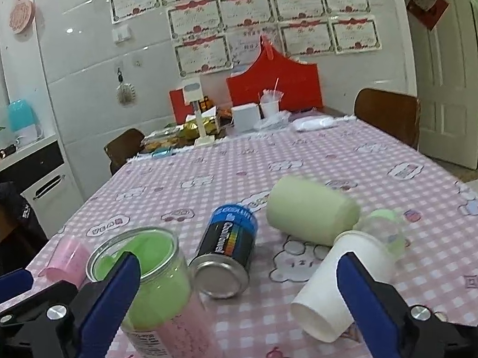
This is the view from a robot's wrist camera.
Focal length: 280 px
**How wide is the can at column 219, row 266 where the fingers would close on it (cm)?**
Looks like 5.7 centimetres.

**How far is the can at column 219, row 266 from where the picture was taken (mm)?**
That's 275 millimetres.

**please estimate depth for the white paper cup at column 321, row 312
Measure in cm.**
Roughly 19.8 centimetres.

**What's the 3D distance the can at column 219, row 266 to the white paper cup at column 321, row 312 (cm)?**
11.4 centimetres or so.

